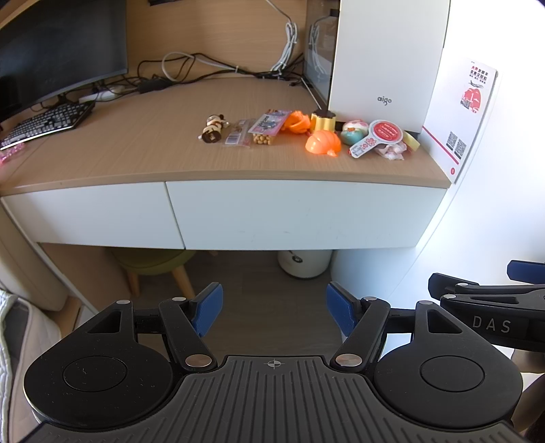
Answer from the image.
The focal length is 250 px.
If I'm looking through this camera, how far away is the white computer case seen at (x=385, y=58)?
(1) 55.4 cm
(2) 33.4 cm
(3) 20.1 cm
2
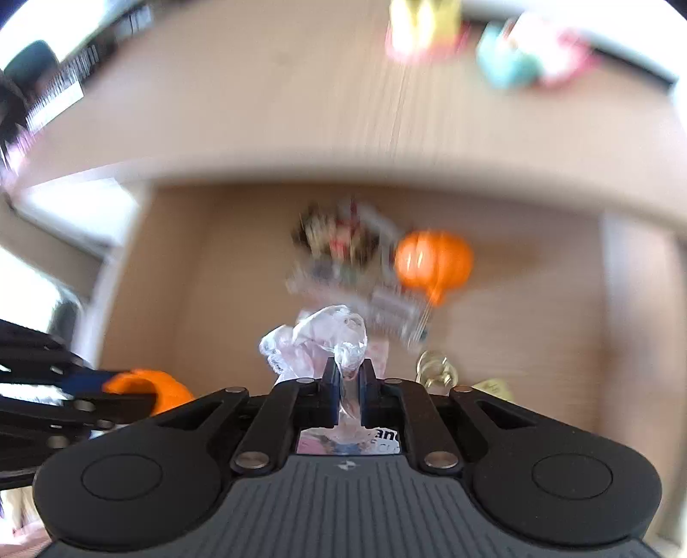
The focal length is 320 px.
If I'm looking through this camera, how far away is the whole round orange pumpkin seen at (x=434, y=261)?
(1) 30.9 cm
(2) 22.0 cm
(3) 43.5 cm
2
